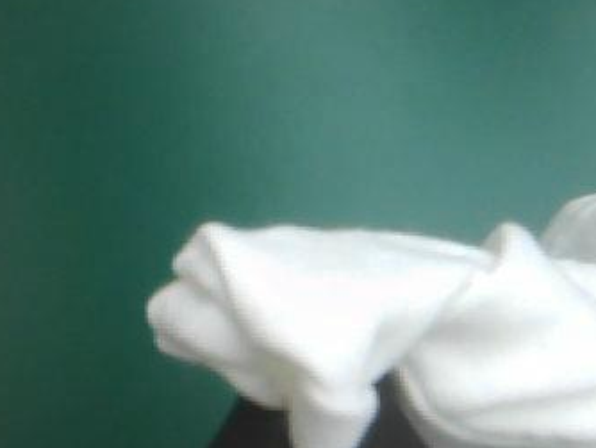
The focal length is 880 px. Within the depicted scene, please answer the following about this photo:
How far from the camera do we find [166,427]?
30.6cm

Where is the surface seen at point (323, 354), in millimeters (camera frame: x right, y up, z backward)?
(3, -15, -99)

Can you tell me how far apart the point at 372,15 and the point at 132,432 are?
198mm

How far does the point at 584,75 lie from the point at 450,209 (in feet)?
0.272

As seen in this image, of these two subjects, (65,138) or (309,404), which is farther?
(65,138)

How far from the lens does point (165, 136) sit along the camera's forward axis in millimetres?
357

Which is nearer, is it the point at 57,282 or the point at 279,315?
the point at 279,315

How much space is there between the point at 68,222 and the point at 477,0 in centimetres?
19.4

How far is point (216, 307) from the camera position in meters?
0.108

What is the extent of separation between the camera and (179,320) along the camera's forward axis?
0.357 feet

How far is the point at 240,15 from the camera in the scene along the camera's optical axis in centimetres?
38.3

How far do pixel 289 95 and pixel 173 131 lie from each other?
1.96 inches

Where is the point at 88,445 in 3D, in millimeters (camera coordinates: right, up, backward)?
(-71, -75, -305)

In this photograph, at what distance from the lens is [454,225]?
33.1cm

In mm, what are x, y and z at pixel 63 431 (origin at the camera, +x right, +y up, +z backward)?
(-80, -71, -308)

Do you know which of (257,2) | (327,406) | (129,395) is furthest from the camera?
(257,2)

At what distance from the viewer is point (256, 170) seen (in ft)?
1.141

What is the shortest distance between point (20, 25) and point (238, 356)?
12.66 inches

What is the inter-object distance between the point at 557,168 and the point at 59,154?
0.646 ft

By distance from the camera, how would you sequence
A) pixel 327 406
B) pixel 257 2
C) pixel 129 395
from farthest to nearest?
1. pixel 257 2
2. pixel 129 395
3. pixel 327 406

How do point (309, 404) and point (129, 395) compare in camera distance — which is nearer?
point (309, 404)

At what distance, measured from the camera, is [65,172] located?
353mm

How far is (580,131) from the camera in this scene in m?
0.344
